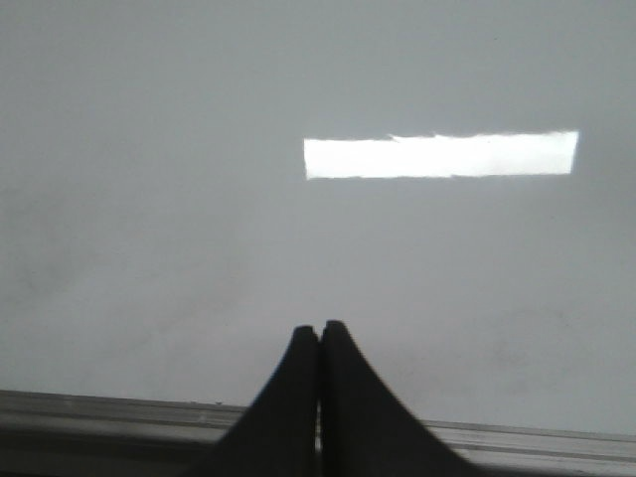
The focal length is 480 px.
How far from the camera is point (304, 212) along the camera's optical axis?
0.279m

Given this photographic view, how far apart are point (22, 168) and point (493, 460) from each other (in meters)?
0.320

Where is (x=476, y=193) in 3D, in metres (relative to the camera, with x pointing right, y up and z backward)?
(0.085, 0.019, -0.269)

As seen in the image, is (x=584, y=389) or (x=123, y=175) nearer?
(x=584, y=389)

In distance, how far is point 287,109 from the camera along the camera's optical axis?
30.1cm

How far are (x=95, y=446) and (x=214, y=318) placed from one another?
88 mm

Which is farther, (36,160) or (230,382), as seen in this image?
(36,160)

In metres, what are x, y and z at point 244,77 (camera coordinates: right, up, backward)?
(-0.049, 0.097, -0.313)

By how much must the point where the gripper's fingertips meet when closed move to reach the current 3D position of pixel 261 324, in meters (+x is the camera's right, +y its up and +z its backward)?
(-0.033, -0.020, -0.144)

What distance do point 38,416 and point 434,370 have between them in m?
0.208

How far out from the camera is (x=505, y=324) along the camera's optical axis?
0.804 ft

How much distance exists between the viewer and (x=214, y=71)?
0.317m

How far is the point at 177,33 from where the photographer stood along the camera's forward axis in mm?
330

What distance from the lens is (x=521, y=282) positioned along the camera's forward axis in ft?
0.822

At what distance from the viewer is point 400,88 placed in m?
0.295

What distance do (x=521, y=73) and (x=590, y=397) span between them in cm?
18.1

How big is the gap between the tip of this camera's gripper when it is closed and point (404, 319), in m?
0.142

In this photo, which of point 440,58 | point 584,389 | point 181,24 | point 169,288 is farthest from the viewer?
point 181,24

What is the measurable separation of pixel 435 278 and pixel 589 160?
0.350ft

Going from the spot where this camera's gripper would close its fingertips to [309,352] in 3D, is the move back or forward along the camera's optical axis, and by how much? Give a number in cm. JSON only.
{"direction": "back", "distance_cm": 2.0}

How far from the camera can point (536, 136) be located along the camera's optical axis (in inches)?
10.82

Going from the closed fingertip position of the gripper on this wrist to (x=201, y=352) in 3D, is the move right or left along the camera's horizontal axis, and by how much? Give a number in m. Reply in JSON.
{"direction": "left", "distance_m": 0.065}

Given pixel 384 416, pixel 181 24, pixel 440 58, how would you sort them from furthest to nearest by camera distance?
1. pixel 181 24
2. pixel 440 58
3. pixel 384 416

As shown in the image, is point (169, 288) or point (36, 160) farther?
point (36, 160)

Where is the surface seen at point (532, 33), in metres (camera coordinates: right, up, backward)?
(0.126, 0.117, -0.295)

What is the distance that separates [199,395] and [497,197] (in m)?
0.190

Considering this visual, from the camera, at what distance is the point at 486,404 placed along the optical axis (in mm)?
235
